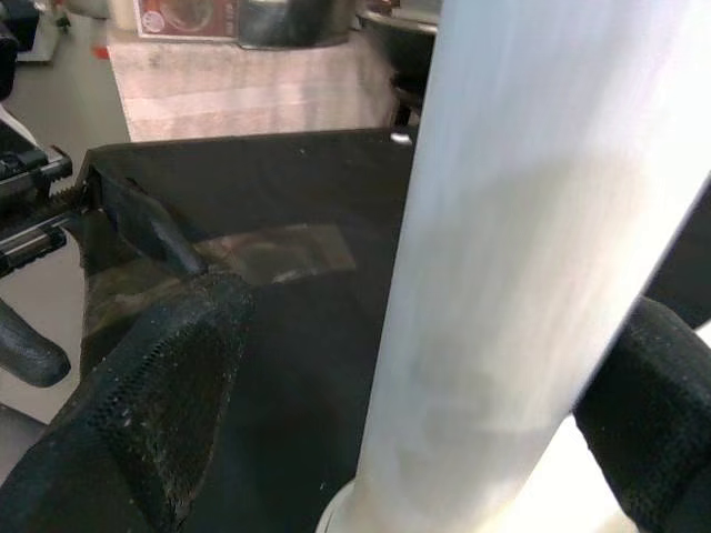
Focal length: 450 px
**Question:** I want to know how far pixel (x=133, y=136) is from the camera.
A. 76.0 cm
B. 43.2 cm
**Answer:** A

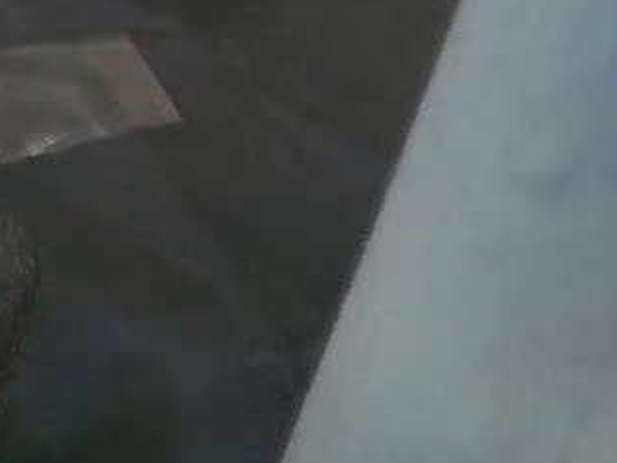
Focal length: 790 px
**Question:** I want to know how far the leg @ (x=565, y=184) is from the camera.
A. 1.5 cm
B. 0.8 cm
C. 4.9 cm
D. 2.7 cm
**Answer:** C

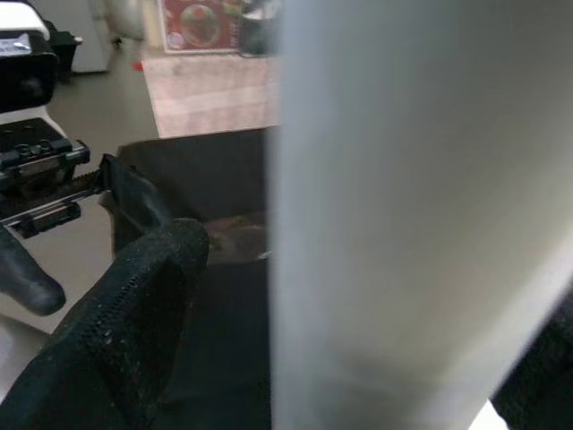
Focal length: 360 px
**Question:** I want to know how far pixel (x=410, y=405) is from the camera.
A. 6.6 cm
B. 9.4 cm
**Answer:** A

